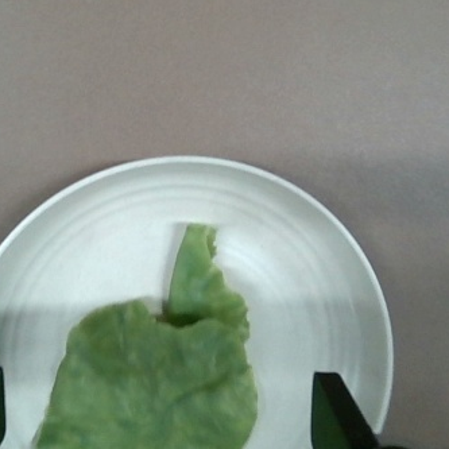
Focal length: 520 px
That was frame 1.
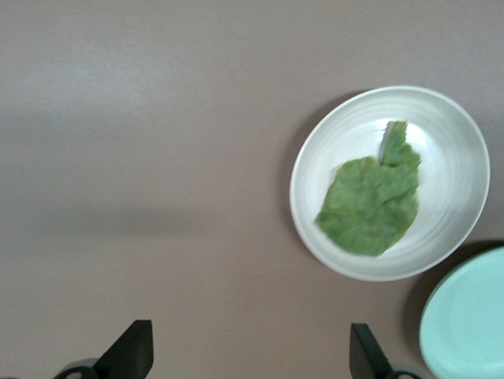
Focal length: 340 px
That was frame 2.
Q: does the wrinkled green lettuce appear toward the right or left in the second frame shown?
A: Right
